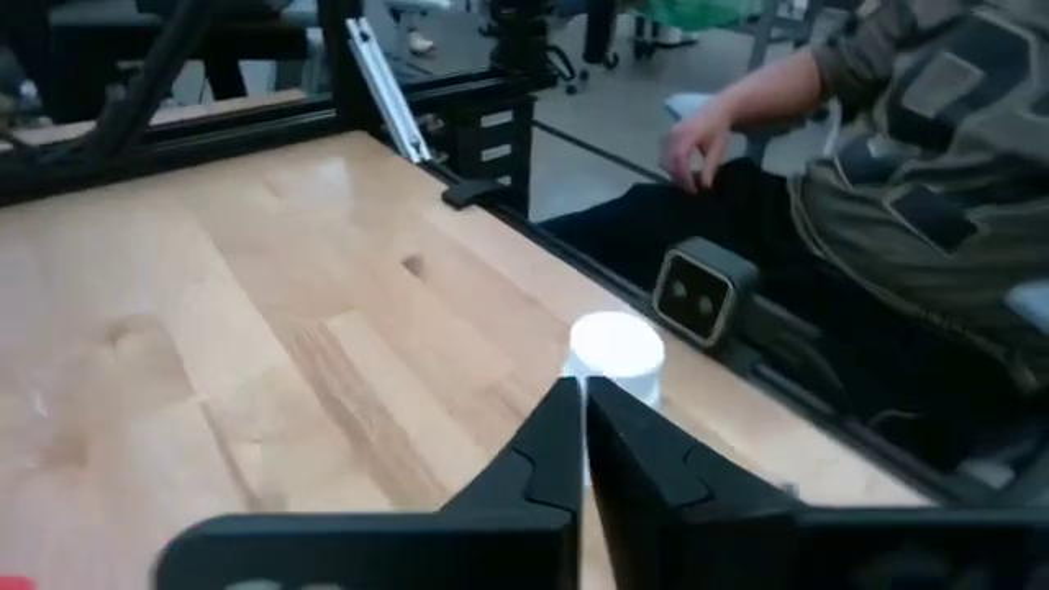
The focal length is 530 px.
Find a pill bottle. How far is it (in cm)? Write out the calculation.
Position in the image: (618, 356)
Edges: (569, 354), (663, 362)
Apparent size = sqrt((663 - 569)^2 + (362 - 354)^2) = 94 px
True size ≈ 3.5 cm
Distance from the camera = focal length * true size / apparent size = 530 * 3.5 / 94 = 19.7 cm
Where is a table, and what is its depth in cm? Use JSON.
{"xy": [213, 312], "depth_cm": 31.6}
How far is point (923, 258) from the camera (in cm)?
59.9
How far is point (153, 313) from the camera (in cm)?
31.2
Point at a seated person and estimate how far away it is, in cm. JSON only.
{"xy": [918, 181], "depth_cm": 62.6}
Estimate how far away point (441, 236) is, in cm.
39.1
